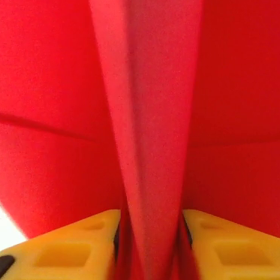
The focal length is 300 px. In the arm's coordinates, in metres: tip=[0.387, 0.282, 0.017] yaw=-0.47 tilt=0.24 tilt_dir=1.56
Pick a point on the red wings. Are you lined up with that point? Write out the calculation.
Red wings: at (263, 60)
Going straight down, the gripper lands at: (151, 224)
Gap right in the image ≈ 0.031 m
Gap up in the image ≈ 0.050 m
Image right, in the arm's axes = (cos(yaw), sin(yaw)) = (cos(-0.47), sin(-0.47)) = (0.892, -0.453)
Image up, in the arm's axes = (-sin(yaw), cos(yaw)) = (0.453, 0.892)
Move = gap right * image right + gap up * image up = 0.031 * (0.892, -0.453) + 0.050 * (0.453, 0.892) = (0.050, 0.031) m
Target = tip + move = (0.387, 0.282) + (0.050, 0.031) = (0.437, 0.313) m
Length of the move = sqrt(0.050^2 + 0.031^2) = 0.059 m
Lined up (within 0.02 m)? 0.059 >= 0.02, so no
